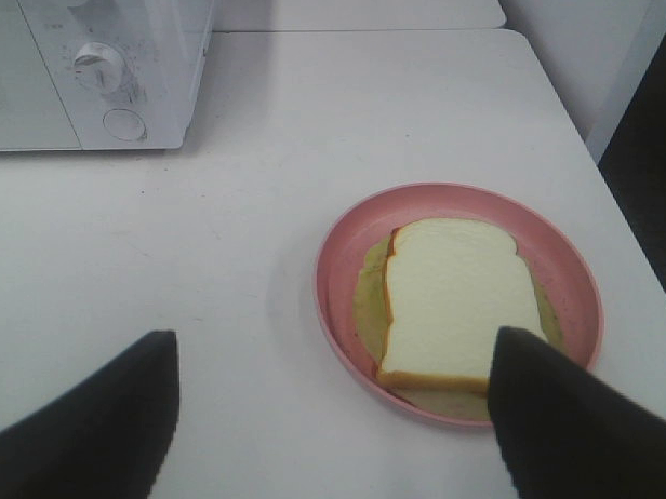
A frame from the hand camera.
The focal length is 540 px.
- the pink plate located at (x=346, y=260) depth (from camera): 43.2cm.
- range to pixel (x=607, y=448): 7.8cm.
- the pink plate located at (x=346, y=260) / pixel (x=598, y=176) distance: 26.8cm.
